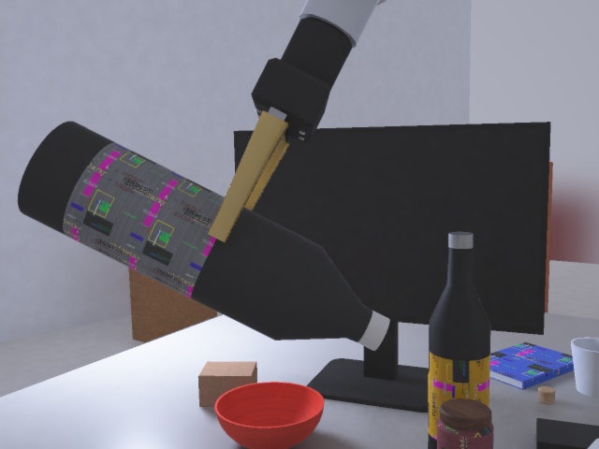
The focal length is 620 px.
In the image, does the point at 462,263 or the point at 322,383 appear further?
the point at 322,383

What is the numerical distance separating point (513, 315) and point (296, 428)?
391 mm

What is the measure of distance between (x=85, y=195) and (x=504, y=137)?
66.5cm

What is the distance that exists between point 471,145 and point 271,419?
51.4cm

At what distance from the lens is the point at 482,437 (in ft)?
2.274

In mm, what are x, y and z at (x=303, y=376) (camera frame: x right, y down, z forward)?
(8, 273, 1107)

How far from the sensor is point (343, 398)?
0.994 metres

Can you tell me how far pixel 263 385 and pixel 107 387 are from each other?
0.314m

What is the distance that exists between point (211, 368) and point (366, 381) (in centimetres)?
26.5

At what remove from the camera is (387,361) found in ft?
3.455

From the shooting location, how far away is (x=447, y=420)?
0.705 meters

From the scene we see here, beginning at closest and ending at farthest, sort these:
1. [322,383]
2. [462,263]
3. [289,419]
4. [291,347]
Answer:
[462,263]
[289,419]
[322,383]
[291,347]

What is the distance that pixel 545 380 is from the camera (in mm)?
1062

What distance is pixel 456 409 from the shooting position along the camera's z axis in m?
0.718

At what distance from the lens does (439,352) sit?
76.2 centimetres

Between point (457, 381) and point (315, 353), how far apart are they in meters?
0.506

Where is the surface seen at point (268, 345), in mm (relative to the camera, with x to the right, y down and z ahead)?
(-65, 252, 1280)

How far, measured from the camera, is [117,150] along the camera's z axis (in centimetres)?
49.7

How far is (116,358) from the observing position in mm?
1219

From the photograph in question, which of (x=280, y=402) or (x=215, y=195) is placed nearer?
(x=215, y=195)

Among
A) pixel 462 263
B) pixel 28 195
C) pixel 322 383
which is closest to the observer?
pixel 28 195

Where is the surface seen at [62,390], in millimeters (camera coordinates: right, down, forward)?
(-410, 287, 1065)

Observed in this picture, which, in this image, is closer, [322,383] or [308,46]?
[308,46]
